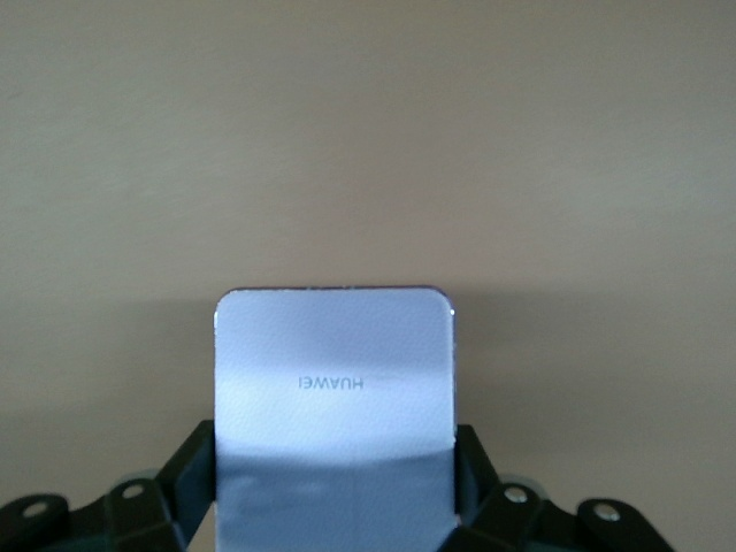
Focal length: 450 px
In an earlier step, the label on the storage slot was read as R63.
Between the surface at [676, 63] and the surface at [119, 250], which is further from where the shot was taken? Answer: The surface at [676, 63]
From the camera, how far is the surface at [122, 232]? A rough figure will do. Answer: About 21 cm
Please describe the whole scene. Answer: A pale blue Huawei phone sits between two black gripper jaws with its back showing and its lettering upside down. Behind it is a plain beige surface with soft shadows and nothing else on it.
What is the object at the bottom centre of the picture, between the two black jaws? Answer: It is a phone, seen from the back.
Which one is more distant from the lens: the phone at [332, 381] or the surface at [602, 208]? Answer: The surface at [602, 208]
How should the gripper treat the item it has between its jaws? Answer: It should hold it by the sides firmly enough not to drop it, but without squeezing hard.
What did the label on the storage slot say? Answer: The storage slot label said R63.
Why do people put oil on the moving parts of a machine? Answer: Oil reduces friction, so the parts move smoothly and wear out more slowly.
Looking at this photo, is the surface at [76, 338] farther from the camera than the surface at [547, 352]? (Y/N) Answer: N
